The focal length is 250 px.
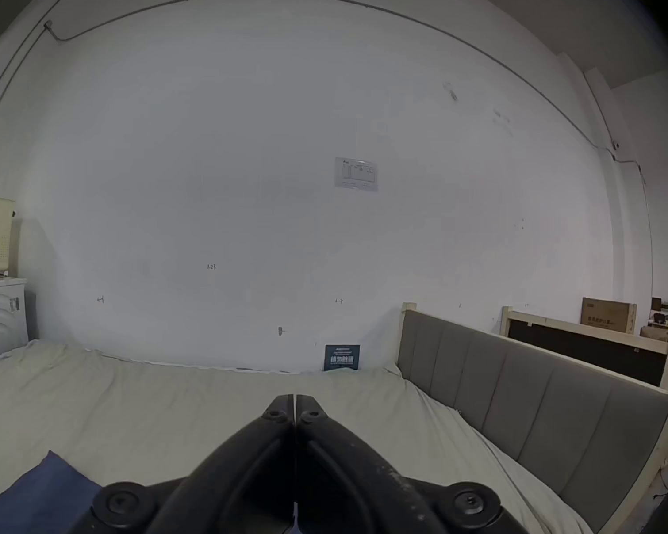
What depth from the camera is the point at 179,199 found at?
1.02 meters

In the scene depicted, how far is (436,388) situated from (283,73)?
5.584 feet

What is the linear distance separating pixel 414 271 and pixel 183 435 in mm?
1229

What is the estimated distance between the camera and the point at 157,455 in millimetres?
362

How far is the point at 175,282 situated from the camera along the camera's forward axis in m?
1.01

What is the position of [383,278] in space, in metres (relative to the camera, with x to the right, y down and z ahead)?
(0.249, 0.054, 1.252)

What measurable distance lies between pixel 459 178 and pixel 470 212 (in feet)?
0.71

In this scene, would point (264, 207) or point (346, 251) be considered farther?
point (346, 251)

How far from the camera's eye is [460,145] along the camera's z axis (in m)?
1.41

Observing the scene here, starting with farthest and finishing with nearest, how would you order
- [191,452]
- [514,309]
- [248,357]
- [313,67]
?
[514,309] → [313,67] → [248,357] → [191,452]

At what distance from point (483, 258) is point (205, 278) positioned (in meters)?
1.57

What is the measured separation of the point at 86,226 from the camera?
0.88 m

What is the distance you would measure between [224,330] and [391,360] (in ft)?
2.76

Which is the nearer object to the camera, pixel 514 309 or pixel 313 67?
pixel 313 67

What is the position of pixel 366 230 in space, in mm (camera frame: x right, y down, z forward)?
(165, -179, 1238)

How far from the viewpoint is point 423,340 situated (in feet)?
3.19

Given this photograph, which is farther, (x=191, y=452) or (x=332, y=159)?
(x=332, y=159)

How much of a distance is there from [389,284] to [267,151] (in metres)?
0.89

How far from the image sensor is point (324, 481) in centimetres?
5.9

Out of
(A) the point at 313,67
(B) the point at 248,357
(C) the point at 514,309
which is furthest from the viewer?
(C) the point at 514,309

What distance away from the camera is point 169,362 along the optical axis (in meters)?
0.98

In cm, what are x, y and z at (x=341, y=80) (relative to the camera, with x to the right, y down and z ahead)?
(8.0, -109.6, 122.9)

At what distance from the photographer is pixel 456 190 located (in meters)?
1.38
